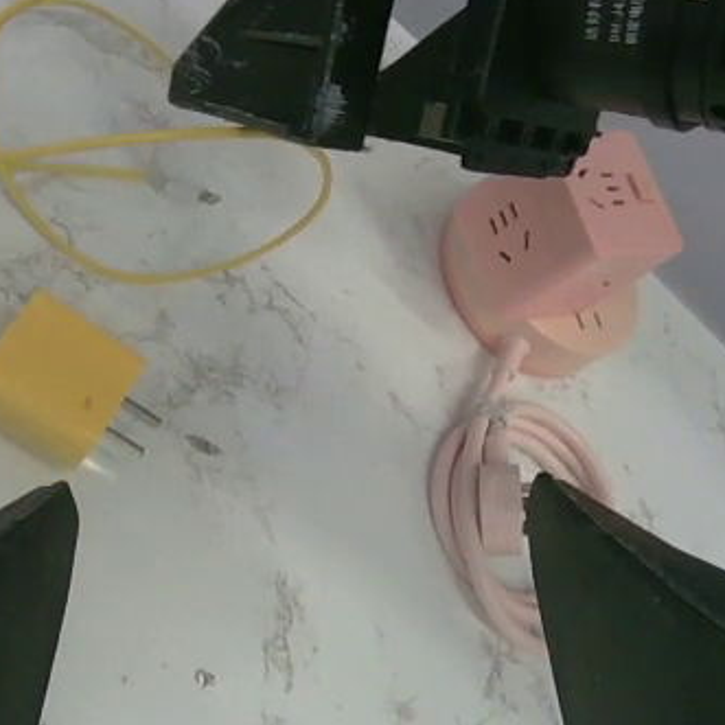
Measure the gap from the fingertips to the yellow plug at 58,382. 13.9 centimetres
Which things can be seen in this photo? Yellow charger, yellow cable, pink power socket with cord, black robot parts, marbled surface
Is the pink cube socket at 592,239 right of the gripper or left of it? right
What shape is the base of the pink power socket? The base is round, like a disc.
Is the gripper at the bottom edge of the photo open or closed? Open
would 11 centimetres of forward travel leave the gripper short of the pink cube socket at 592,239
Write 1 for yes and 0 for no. 1
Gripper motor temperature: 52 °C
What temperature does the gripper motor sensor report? The gripper motor sensor reports 52 °C.
